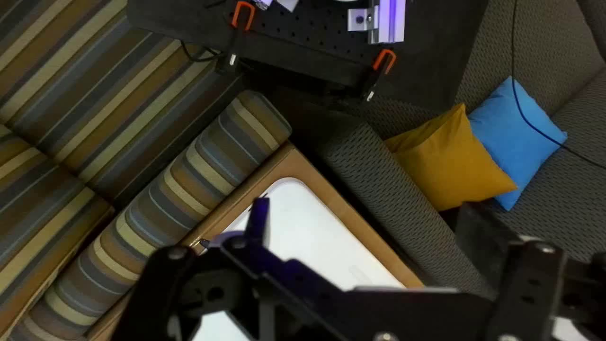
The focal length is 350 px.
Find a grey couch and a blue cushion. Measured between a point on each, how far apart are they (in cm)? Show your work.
Grey couch: at (373, 189), depth ≈ 81.3 cm
Blue cushion: at (518, 137), depth ≈ 92.8 cm
Gap across the image ≈ 43.1 cm
Depth gap = 92.8 - 81.3 = 11.5 cm
Distance = √(gap across the image² + depth gap²) = √(43.1² + 11.5²) = 44.6 cm
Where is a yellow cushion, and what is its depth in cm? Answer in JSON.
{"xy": [455, 163], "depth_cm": 87.6}
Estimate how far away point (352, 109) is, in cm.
93.0
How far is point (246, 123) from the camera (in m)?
0.707
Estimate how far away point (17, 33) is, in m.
0.739
